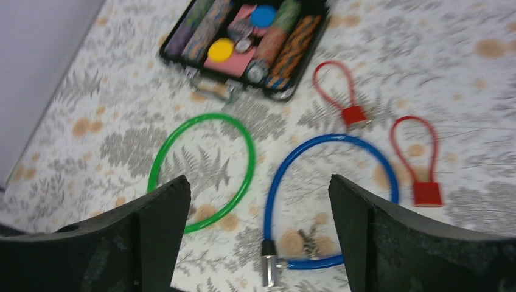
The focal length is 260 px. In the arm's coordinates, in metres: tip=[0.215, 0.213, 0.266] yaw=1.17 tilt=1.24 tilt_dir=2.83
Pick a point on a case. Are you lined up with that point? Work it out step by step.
Case: pixel (198, 73)
Spot straight below the gripper: (304, 221)
Error right in the image ≈ -0.181 m
Error up in the image ≈ 0.271 m
Image right, in the arm's axes = (cos(yaw), sin(yaw)) = (cos(1.17), sin(1.17)) = (0.390, 0.921)
Image up, in the arm's axes = (-sin(yaw), cos(yaw)) = (-0.921, 0.390)
Move = error right × image right + error up × image up = -0.181 × (0.390, 0.921) + 0.271 × (-0.921, 0.390) = (-0.320, -0.061) m
Target = tip + move = (0.215, 0.213) + (-0.320, -0.061) = (-0.105, 0.152) m
Length of the move = √((-0.320)² + (-0.061)²) = 0.326 m
Lined up (within 0.02 m)? 0.326 ≥ 0.02, so no
